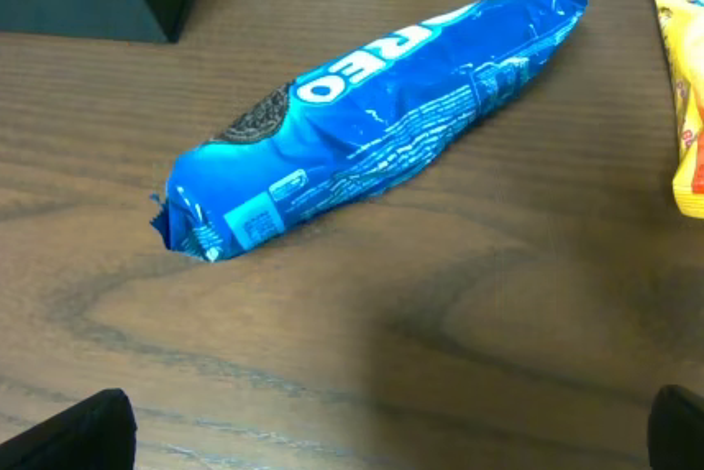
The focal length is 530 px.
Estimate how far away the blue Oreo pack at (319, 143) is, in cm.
19.4
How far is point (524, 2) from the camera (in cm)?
20.4
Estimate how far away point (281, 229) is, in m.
0.198
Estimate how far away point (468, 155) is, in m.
0.226
